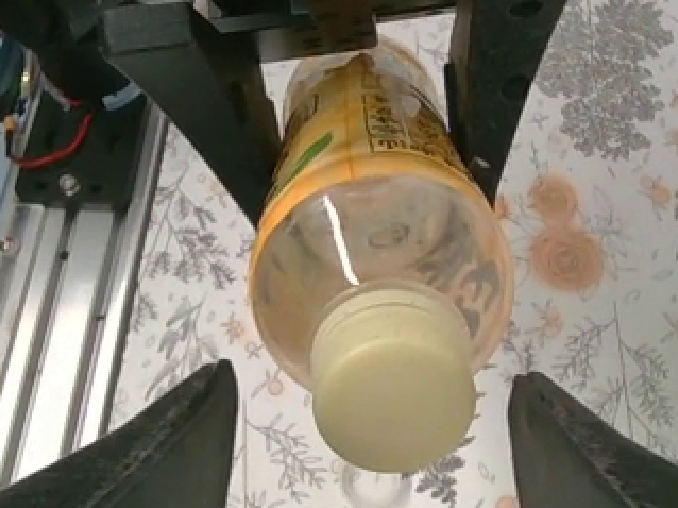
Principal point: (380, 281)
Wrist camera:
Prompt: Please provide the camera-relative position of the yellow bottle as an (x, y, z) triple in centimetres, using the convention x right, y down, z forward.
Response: (0.1, -0.4, 17.8)

